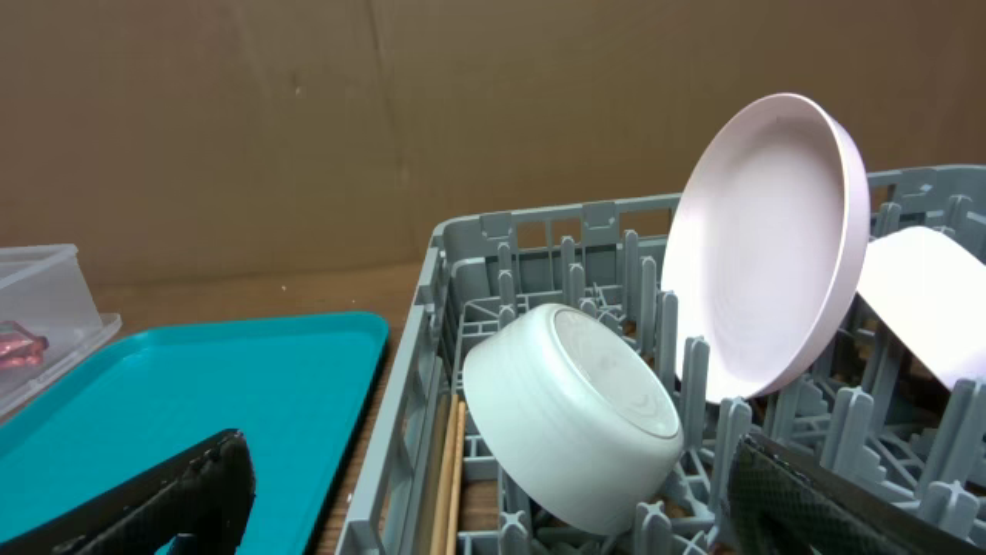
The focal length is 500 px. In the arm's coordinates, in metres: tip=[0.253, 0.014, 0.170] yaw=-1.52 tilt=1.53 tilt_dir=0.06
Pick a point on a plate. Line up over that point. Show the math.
Plate: pixel (771, 239)
Spot straight below the gripper: below the picture
Error right in the picture ≈ 0.163 m
Error up in the picture ≈ 0.210 m
Picture right, in the arm's axes = (cos(yaw), sin(yaw)) = (cos(-1.52), sin(-1.52)) = (0.051, -0.999)
Picture up, in the arm's axes = (-sin(yaw), cos(yaw)) = (0.999, 0.051)
Move = error right * picture right + error up * picture up = 0.163 * (0.051, -0.999) + 0.210 * (0.999, 0.051) = (0.218, -0.152) m
New position = tip + move = (0.253, 0.014) + (0.218, -0.152) = (0.471, -0.138) m
Length of the move = sqrt(0.218^2 + (-0.152)^2) = 0.266 m
Lined up before moving (within 0.02 m)? 0.266 >= 0.02, so no
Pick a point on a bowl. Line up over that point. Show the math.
Bowl: pixel (573, 413)
Spot straight below the gripper: below the picture
Error right in the picture ≈ 0.026 m
Error up in the picture ≈ 0.091 m
Picture right, in the arm's axes = (cos(yaw), sin(yaw)) = (cos(-1.52), sin(-1.52)) = (0.051, -0.999)
Picture up, in the arm's axes = (-sin(yaw), cos(yaw)) = (0.999, 0.051)
Move = error right * picture right + error up * picture up = 0.026 * (0.051, -0.999) + 0.091 * (0.999, 0.051) = (0.092, -0.021) m
New position = tip + move = (0.253, 0.014) + (0.092, -0.021) = (0.345, -0.007) m
Length of the move = sqrt(0.092^2 + (-0.021)^2) = 0.094 m
Lined up before moving (within 0.02 m)? 0.094 >= 0.02, so no
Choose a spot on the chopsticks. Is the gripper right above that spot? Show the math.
Chopsticks: pixel (449, 478)
Spot straight below the gripper: below the picture
Error right in the picture ≈ -0.043 m
Error up in the picture ≈ 0.138 m
Picture right, in the arm's axes = (cos(yaw), sin(yaw)) = (cos(-1.52), sin(-1.52)) = (0.051, -0.999)
Picture up, in the arm's axes = (-sin(yaw), cos(yaw)) = (0.999, 0.051)
Move = error right * picture right + error up * picture up = -0.043 * (0.051, -0.999) + 0.138 * (0.999, 0.051) = (0.136, 0.050) m
New position = tip + move = (0.253, 0.014) + (0.136, 0.050) = (0.389, 0.064) m
Length of the move = sqrt(0.136^2 + 0.050^2) = 0.145 m
Lined up (within 0.02 m)? 0.145 >= 0.02, so no
